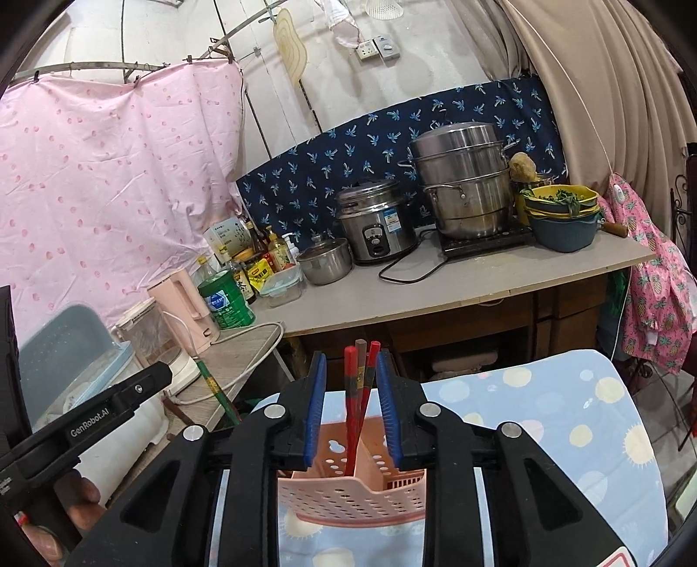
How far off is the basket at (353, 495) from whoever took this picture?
192 mm

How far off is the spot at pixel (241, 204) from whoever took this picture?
1211 mm

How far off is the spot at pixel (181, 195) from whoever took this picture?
873 mm

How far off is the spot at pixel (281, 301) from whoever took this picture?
874 mm

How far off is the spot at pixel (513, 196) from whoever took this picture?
667 mm

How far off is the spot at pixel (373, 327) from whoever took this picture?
765 mm

